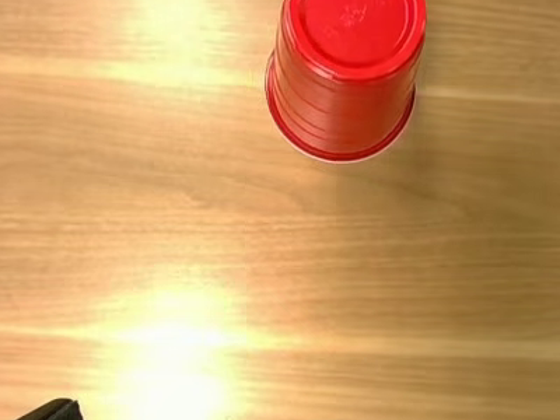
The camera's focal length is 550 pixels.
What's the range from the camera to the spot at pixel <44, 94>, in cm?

about 35.7 cm

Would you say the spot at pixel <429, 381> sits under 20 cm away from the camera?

no

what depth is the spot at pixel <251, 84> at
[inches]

about 13.9 in

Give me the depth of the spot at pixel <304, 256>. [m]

about 0.344 m

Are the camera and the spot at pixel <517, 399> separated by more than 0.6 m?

no

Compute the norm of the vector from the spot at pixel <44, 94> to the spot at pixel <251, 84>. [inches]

about 5.0 in

